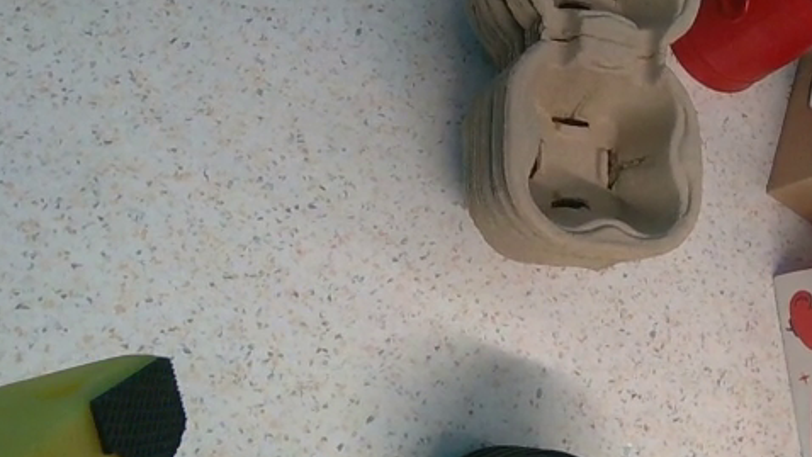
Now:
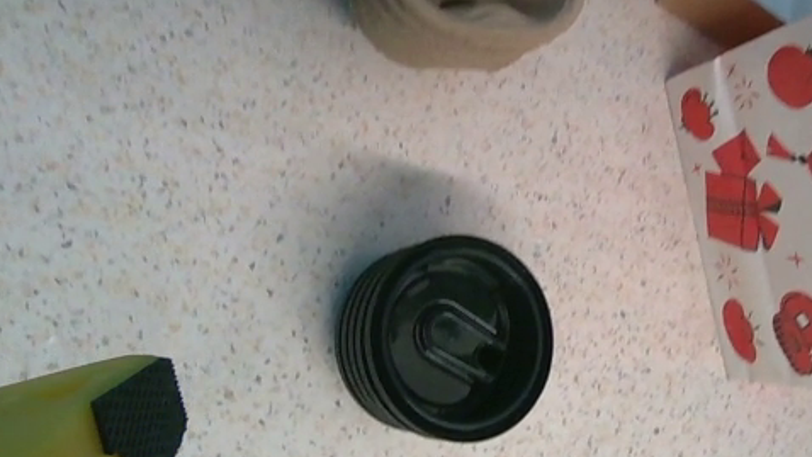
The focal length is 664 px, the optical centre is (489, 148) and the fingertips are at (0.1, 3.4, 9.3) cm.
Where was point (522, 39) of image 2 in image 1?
[632, 253]
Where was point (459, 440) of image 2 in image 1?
out of view
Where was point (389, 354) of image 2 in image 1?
out of view
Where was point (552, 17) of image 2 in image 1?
[665, 233]
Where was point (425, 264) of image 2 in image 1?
out of view
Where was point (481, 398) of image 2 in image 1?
out of view
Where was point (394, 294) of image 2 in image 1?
out of view
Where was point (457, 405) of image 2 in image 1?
out of view
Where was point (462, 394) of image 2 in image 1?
out of view
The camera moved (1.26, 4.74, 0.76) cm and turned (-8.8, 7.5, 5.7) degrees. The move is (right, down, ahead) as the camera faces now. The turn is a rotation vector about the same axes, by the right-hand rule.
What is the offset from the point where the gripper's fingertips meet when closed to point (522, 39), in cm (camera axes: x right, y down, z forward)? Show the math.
Same point in image 1: (632, 253)
Lens distortion: small
With the camera's turn undone = (632, 253) rotated by (8.8, -7.5, -5.7) degrees = (546, 139)
Parallax in y = 139 - 39 = 100 px
Pixels from centre = 139 - 148 = -9 px
Depth = (focal length · move down - pixels from centre · move ahead) / parallax = (664 · 4.74 - (-9) · 0.76) / 100 = (3147.36 - (-6.84)) / 100 = 3154.2 / 100 = 31.5 cm
Right of the camera = (x - centre x) · depth / focal length = (522 - 489) · 31.5 / 664 = 1.6 cm
Down from the camera = (y - centre y) · depth / focal length = (39 - 148) · 31.5 / 664 = -5.2 cm
Offset = (right, down, depth) - fingertips = (1.6, -5.2, 31.5) - (0.1, 3.4, 9.3) = (1.5, -8.6, 22.2) cm
Is that point where the fingertips would close? no
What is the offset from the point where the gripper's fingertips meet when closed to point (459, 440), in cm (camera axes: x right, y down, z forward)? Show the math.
Same point in image 1: out of view, so can't triangulate
Estimated depth ≈ 27.7 cm
Right of the camera = (x - centre x) · depth / focal length = (459 - 489) · 27.7 / 664 = -1.3 cm
Down from the camera = (y - centre y) · depth / focal length = (440 - 148) · 27.7 / 664 = 12.2 cm
Offset = (right, down, depth) - fingertips = (-1.3, 12.2, 27.7) - (0.1, 3.4, 9.3) = (-1.4, 8.8, 18.4) cm
Is that point where the fingertips would close? no
